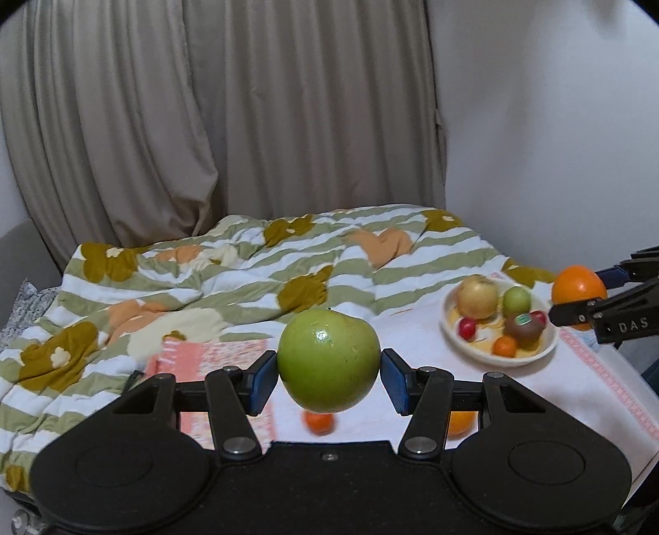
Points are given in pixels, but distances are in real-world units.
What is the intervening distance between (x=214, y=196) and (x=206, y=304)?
0.67 m

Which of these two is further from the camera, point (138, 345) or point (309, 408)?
point (138, 345)

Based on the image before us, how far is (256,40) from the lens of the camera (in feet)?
3.26

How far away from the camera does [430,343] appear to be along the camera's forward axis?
1.403ft

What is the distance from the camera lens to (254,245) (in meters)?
1.14

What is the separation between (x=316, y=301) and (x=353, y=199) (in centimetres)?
88.8

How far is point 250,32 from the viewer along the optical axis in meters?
0.95

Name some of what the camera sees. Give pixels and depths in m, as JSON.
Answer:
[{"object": "bed", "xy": [412, 329], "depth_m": 0.458}, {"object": "white bowl", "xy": [500, 359], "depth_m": 0.342}, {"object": "orange", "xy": [577, 285], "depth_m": 0.189}, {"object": "green apple", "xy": [328, 361], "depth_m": 0.128}]

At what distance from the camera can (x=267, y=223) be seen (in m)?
1.30

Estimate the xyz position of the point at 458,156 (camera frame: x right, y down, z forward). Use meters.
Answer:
(0.600, -0.610, 1.252)

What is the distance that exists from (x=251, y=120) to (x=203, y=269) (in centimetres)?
73.2

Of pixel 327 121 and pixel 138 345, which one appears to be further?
pixel 327 121

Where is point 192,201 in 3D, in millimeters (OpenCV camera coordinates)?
(-600, -376, 1215)

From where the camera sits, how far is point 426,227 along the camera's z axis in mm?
1158

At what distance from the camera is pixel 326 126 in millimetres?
1274

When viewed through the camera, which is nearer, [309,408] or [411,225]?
[309,408]

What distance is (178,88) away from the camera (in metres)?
0.95

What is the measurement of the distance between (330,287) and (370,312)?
0.13 m
